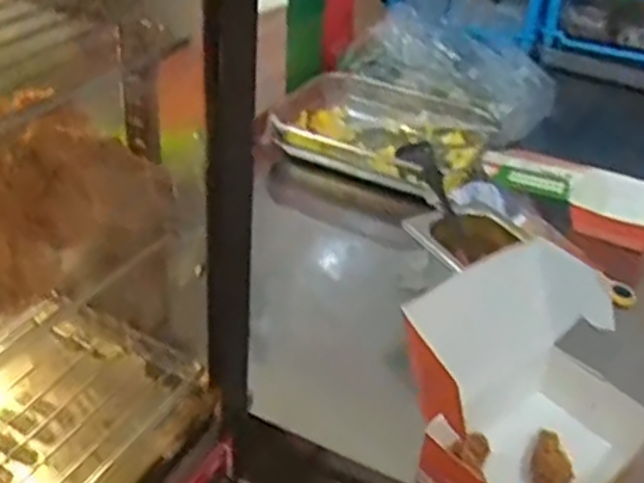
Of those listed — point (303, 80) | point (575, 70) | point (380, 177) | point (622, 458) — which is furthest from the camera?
point (575, 70)

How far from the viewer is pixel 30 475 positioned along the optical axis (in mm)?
560

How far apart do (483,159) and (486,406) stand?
0.399 metres

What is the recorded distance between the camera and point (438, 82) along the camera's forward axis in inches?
45.16

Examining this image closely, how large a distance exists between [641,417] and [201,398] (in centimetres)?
38.1

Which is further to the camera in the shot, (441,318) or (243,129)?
(441,318)

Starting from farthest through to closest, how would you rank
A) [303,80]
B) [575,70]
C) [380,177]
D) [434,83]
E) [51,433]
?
1. [575,70]
2. [303,80]
3. [434,83]
4. [380,177]
5. [51,433]

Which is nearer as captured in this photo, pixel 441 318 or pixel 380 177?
pixel 441 318

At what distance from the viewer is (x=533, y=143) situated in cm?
129.0

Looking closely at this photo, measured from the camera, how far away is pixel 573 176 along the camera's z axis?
1.029m

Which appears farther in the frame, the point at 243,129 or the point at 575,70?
the point at 575,70

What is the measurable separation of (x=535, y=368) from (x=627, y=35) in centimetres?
89.1

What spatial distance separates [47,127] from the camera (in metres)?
0.441

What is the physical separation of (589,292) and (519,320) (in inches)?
2.64

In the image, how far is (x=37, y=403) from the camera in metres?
0.606

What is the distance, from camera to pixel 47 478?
55.9cm

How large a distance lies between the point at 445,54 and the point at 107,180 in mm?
929

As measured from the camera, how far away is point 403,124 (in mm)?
1129

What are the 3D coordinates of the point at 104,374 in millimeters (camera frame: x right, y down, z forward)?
(-173, 105, 635)

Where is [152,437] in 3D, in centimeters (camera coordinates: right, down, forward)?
(-11.9, 13.8, 56.1)

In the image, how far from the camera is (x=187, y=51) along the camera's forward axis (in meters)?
0.452

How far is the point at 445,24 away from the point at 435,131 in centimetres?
29.8

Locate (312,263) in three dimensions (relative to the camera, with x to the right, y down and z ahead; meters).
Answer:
(-0.014, 0.031, 1.132)
